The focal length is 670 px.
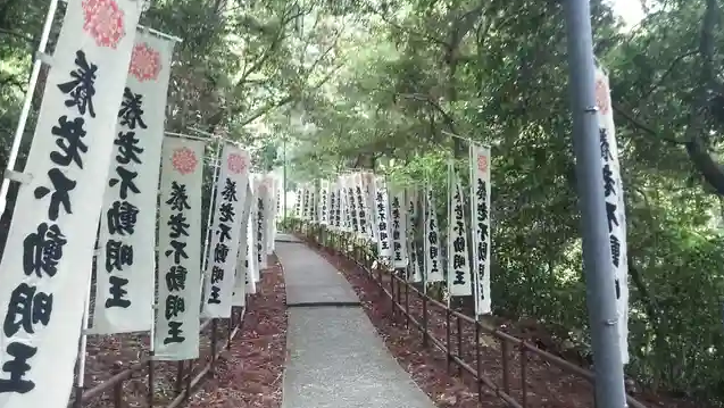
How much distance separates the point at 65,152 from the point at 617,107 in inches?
243

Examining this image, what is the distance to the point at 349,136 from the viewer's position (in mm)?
17758

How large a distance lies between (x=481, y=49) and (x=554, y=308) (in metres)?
5.55

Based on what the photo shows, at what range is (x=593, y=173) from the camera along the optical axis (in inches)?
136

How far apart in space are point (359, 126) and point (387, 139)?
4.83 feet

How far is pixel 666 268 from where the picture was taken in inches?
368

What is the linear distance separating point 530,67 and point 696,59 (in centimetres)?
169

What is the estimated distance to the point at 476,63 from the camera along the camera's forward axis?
8.38 meters

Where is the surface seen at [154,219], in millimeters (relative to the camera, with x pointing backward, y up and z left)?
(-4752, -114, 1486)

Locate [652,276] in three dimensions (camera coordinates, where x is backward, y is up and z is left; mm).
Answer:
(-9570, -1046, -4186)

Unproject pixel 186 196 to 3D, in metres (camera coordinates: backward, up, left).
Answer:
(-6.03, 0.07, 1.59)

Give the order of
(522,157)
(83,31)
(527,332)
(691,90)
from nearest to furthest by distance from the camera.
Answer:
(83,31)
(691,90)
(522,157)
(527,332)

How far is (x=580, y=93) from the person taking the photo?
3.50 m

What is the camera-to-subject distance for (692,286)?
8991mm

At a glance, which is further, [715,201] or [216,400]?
[715,201]

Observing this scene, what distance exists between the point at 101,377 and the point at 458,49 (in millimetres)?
8767

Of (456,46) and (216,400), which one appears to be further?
(456,46)

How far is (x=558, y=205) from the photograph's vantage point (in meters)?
9.53

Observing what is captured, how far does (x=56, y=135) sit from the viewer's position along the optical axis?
3.08 m

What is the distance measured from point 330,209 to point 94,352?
1597 centimetres

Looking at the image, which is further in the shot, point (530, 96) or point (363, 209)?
point (363, 209)

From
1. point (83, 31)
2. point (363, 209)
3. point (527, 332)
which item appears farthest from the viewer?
point (363, 209)

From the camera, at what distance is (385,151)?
1762 centimetres
